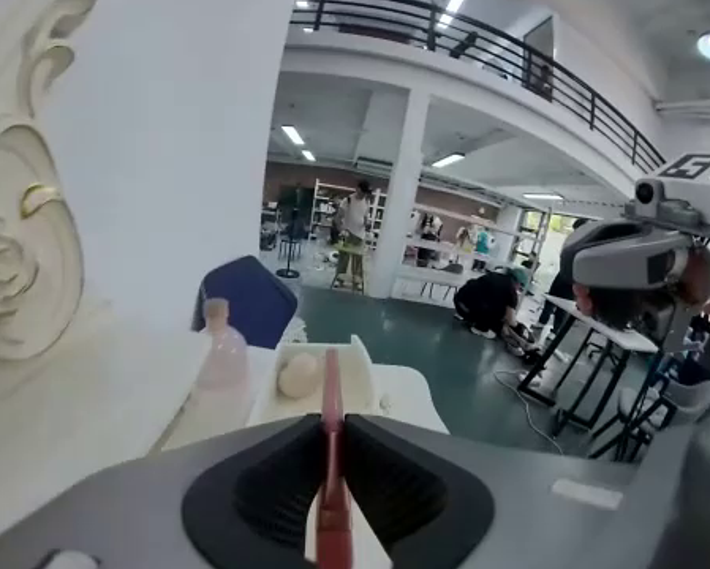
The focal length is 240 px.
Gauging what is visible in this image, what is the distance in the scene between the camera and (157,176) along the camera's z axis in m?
0.259

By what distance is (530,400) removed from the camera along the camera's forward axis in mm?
1483

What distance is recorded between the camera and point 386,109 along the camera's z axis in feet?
8.734

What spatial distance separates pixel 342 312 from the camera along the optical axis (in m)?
2.358

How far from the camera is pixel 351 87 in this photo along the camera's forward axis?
7.364 ft

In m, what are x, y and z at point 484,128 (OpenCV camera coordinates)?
(1.646, -1.956, 2.584)

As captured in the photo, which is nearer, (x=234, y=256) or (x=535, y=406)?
(x=234, y=256)

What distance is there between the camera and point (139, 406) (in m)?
0.117

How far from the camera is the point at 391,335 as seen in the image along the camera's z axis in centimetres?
208.1

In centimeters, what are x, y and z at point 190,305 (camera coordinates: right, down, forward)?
(-32.7, 3.9, 40.9)

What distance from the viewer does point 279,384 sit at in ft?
0.812

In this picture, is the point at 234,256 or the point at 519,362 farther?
the point at 519,362

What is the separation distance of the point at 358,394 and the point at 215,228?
465 millimetres

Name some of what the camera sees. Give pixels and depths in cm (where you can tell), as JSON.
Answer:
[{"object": "slim pink stick", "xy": [332, 523]}, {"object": "open drawer", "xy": [359, 375], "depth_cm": 27.3}]

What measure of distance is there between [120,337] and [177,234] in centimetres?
23.2

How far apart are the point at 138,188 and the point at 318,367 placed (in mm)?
331

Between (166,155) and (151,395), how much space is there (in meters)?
0.334

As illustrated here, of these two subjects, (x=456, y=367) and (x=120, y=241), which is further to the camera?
(x=456, y=367)
